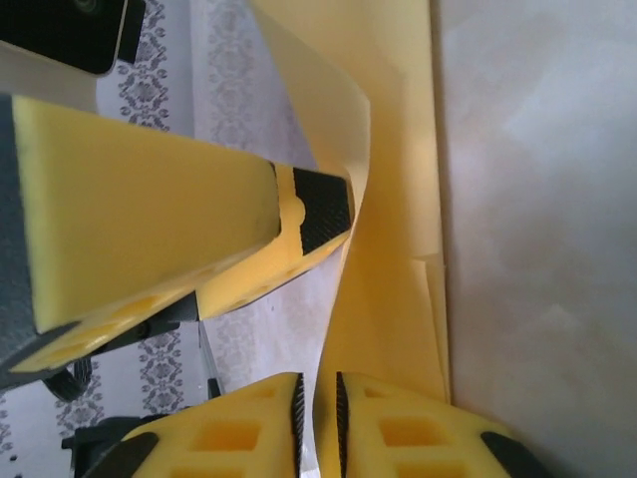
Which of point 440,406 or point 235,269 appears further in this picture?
point 235,269

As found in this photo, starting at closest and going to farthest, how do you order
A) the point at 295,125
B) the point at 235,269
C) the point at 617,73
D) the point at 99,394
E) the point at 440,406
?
the point at 617,73
the point at 440,406
the point at 235,269
the point at 295,125
the point at 99,394

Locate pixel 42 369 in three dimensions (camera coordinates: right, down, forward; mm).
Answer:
(-58, 28, 82)

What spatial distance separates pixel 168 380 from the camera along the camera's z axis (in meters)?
0.707

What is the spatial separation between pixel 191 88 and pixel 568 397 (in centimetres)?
67.1

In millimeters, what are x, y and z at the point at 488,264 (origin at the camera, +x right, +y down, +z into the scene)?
(31, 5, 70)

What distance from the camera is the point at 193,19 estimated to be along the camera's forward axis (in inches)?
19.94

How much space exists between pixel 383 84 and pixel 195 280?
6.3cm

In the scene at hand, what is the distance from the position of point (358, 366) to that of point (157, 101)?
628 mm

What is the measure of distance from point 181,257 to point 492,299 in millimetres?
54

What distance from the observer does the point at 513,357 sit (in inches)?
2.61

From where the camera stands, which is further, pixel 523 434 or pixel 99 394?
pixel 99 394

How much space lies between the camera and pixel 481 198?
7.1 cm

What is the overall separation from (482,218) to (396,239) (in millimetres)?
25

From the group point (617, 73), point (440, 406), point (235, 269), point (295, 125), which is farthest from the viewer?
point (295, 125)

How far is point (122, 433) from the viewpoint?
14.89 inches

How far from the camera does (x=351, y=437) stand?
65mm

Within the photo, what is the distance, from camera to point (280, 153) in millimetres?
186

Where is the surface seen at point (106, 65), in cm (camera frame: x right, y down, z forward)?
(-7.1, -5.8, 13.0)

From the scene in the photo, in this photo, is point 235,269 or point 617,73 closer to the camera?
point 617,73

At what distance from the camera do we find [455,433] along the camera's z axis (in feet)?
0.208

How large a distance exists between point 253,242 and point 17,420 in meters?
0.722

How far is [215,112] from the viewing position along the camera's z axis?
0.379 metres
